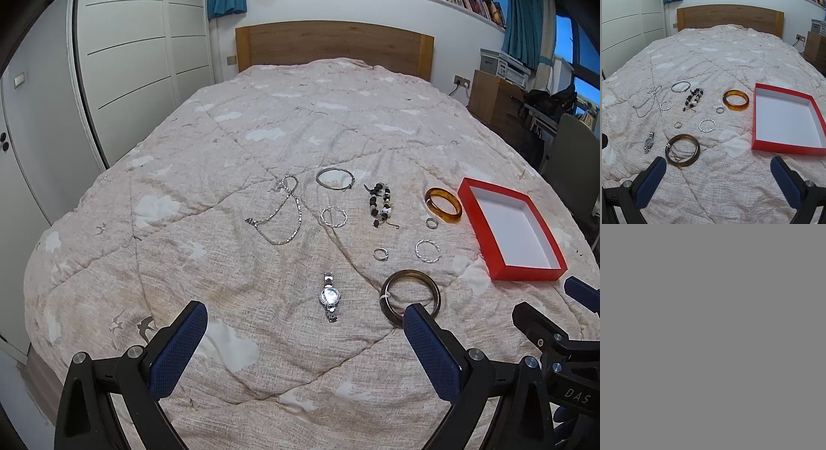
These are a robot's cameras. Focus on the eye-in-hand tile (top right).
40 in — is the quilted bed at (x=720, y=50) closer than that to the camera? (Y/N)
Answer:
Y
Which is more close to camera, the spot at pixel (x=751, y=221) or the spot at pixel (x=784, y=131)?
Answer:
The spot at pixel (x=751, y=221) is nearer the lens.
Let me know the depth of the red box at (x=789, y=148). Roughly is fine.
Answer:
Estimated at 8 in.
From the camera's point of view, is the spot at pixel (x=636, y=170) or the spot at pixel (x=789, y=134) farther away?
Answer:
The spot at pixel (x=789, y=134).
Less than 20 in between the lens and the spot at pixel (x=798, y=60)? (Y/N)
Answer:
N
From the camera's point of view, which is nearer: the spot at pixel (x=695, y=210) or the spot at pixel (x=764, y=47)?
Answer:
The nearer one is the spot at pixel (x=695, y=210).
